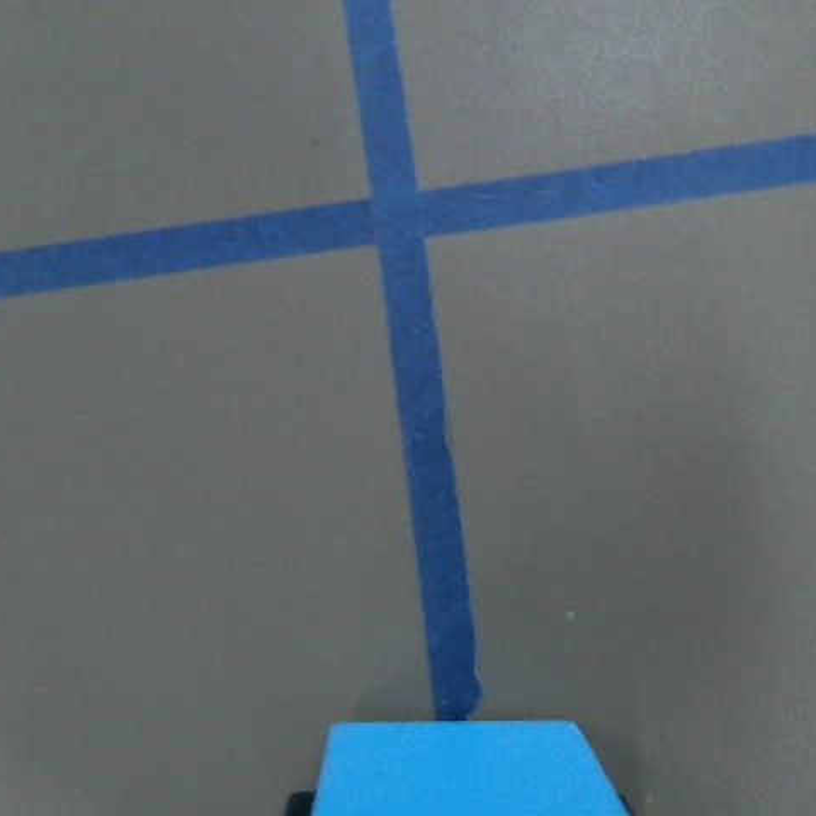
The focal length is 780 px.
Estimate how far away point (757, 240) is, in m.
0.160
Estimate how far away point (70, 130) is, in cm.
17.0
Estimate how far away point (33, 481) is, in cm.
16.6
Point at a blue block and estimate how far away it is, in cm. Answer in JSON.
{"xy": [385, 769], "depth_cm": 12.8}
